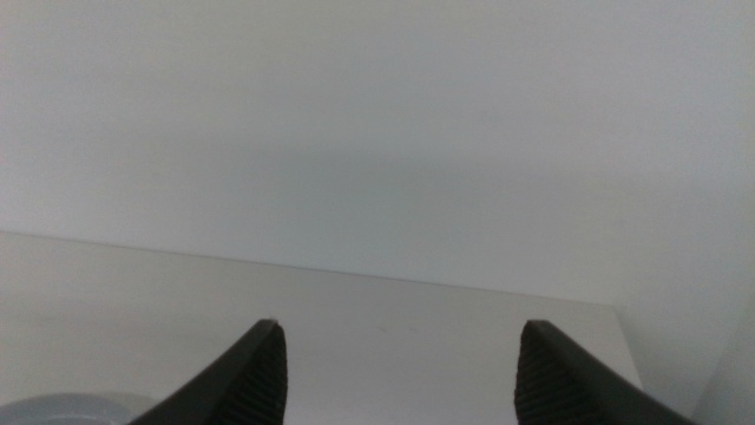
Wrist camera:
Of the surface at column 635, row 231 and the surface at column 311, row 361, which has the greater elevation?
The surface at column 635, row 231

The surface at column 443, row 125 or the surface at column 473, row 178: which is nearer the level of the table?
The surface at column 473, row 178

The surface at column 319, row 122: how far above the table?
7.4 inches

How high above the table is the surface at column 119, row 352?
0.0 inches

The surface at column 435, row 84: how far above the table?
9.3 inches

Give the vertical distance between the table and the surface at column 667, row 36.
11.6 inches

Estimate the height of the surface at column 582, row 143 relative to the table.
7.4 inches

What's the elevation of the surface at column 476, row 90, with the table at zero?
9.2 inches

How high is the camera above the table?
15.2 inches

